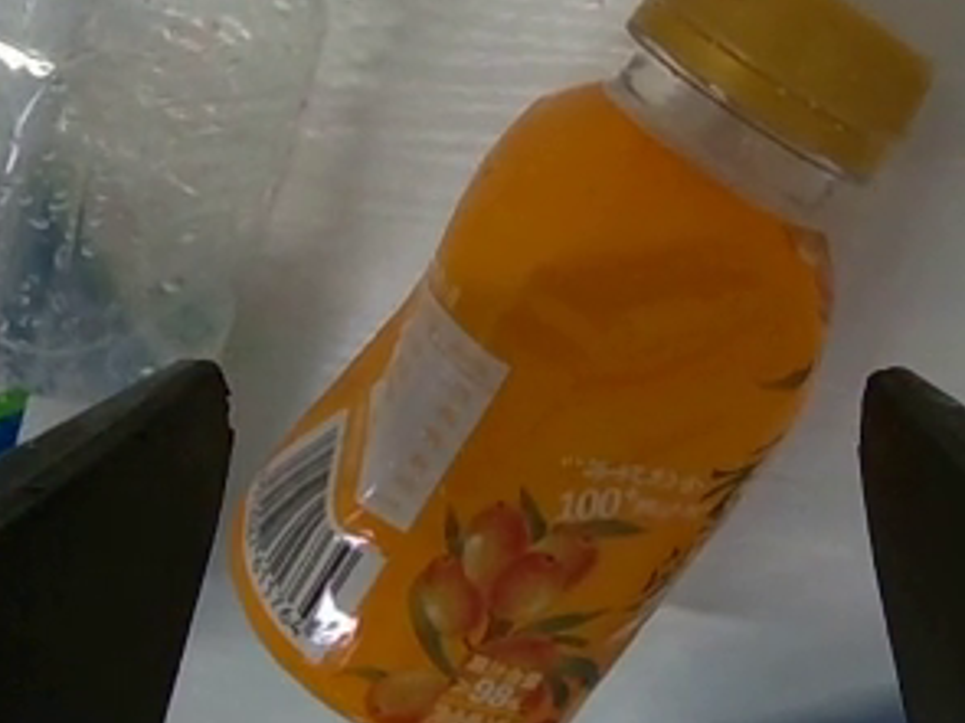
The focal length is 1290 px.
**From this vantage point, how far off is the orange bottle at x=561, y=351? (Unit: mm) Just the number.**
163

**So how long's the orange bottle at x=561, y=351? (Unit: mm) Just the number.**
115

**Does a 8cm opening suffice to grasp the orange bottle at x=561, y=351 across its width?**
yep

